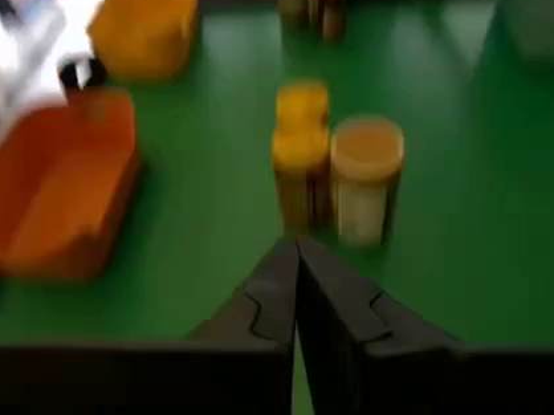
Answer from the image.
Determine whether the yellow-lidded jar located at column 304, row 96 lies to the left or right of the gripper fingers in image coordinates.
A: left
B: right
B
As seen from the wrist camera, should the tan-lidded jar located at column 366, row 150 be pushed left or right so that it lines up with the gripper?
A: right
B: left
B
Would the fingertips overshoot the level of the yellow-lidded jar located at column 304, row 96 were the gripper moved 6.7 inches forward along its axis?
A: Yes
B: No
B
